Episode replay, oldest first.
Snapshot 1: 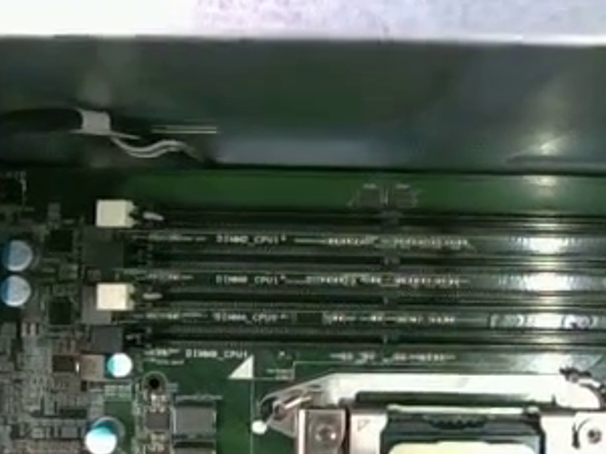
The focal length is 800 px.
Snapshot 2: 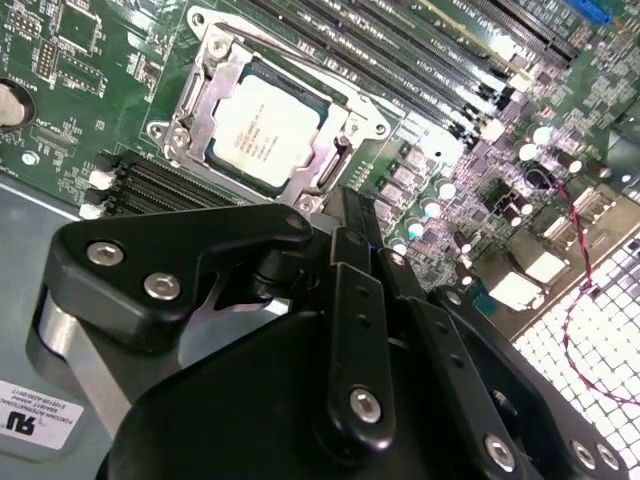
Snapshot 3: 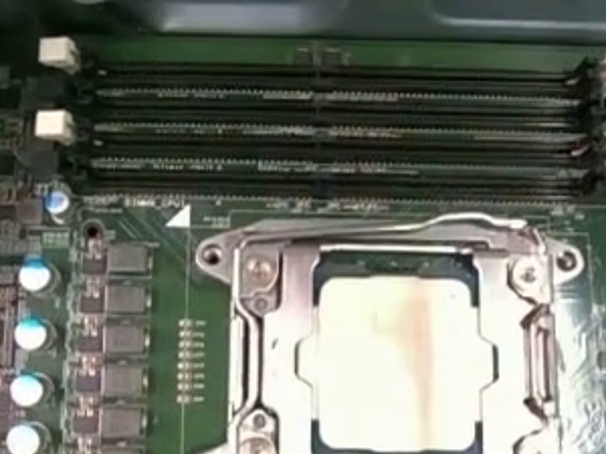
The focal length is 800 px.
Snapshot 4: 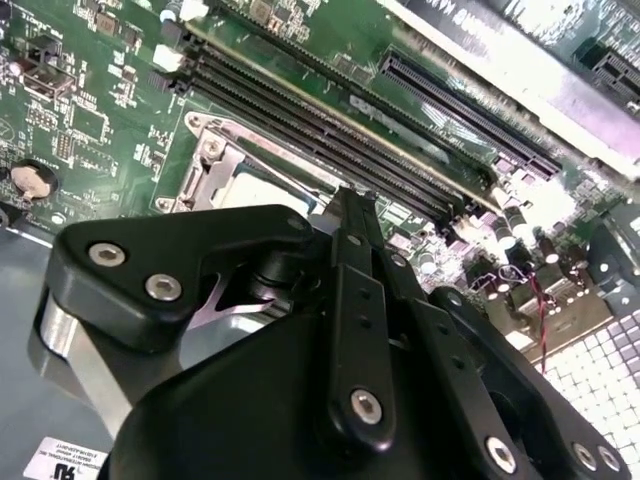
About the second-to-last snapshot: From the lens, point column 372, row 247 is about 0.21 m away.
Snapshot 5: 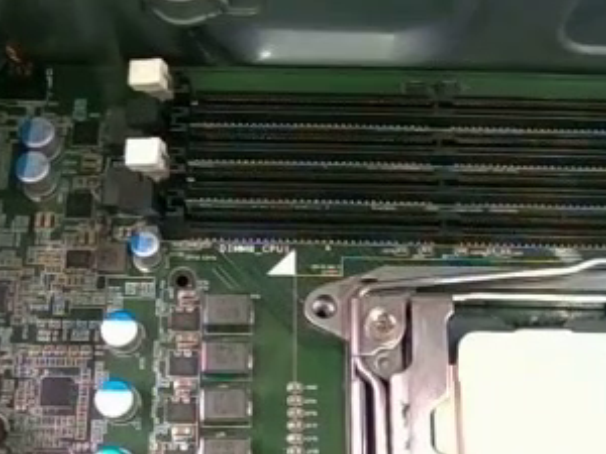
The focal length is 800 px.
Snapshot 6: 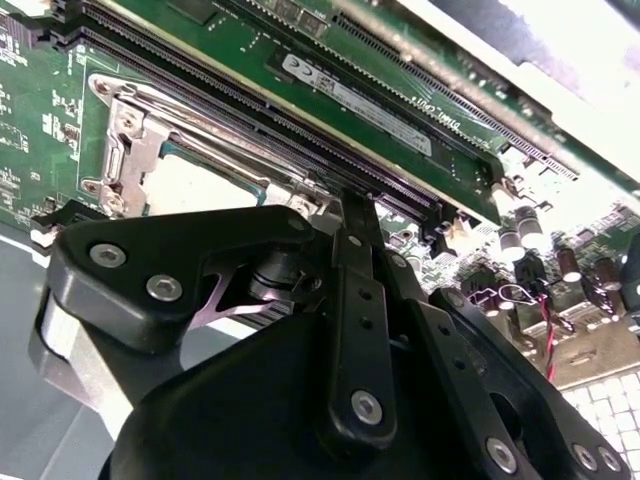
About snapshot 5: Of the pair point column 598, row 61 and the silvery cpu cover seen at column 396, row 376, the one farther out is point column 598, row 61.
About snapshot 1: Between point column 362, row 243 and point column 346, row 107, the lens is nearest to point column 346, row 107.
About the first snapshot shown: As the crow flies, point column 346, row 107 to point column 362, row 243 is 0.07 m.
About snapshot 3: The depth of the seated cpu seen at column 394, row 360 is 0.20 m.
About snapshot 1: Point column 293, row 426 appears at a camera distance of 0.21 m.
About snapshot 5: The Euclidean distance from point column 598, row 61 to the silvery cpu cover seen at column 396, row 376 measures 0.10 m.
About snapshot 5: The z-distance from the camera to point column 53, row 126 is 0.18 m.
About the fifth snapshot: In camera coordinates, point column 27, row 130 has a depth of 0.18 m.
